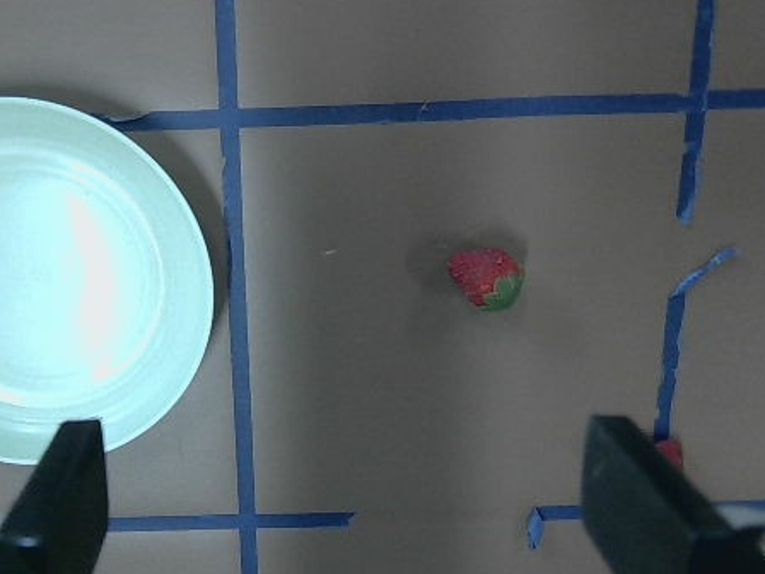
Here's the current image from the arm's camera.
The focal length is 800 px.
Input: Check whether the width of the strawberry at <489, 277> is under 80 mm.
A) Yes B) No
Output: A)
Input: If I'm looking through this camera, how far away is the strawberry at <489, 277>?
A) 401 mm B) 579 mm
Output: A)
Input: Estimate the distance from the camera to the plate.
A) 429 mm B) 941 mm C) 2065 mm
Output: A)
